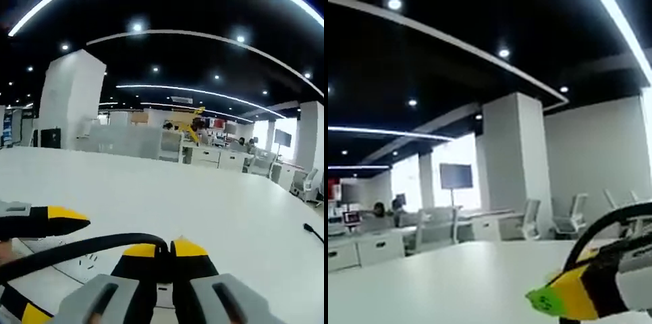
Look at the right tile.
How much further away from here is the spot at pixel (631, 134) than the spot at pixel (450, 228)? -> approx. 1.78 m
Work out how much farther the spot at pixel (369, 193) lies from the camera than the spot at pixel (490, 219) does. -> approx. 3.74 m
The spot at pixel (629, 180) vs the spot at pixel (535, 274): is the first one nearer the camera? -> nope
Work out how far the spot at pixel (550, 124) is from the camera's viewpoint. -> approx. 5.50 m
